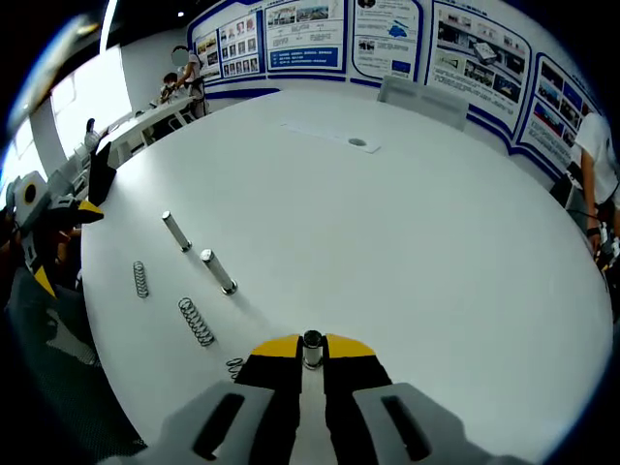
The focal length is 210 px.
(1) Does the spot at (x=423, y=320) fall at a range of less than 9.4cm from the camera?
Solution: No
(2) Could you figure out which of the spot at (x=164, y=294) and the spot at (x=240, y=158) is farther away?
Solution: The spot at (x=240, y=158)
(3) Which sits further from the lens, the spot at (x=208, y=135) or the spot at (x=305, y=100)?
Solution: The spot at (x=305, y=100)
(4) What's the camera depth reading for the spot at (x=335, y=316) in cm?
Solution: 17.5cm
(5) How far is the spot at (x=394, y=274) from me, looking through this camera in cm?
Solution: 20.2cm
